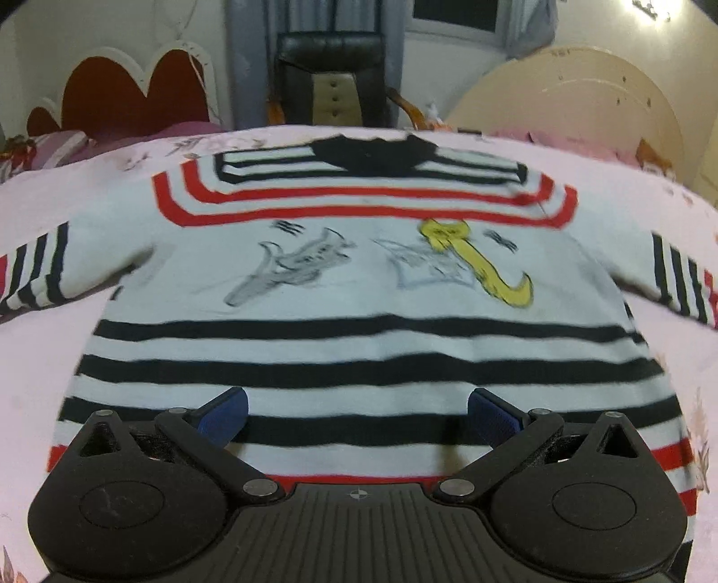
Q1. Camera distance of the small striped sweater at column 359, row 287 (m)? Digits only.
A1. 0.221

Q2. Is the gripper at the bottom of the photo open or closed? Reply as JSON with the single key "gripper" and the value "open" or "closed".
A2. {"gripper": "open"}

Q3. Distance from camera: which is greater, the spot at pixel column 598, row 375 or the spot at pixel column 93, row 444?
A3. spot at pixel column 598, row 375

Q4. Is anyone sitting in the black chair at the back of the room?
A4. No, the black chair is empty.

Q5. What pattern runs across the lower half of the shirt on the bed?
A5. Horizontal stripes

Q6. What's the straight distance from the small striped sweater at column 359, row 287 over to the spot at pixel column 156, row 140 (m)? Digits only.
A6. 0.470

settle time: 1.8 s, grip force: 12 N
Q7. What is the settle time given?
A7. 1.8 s

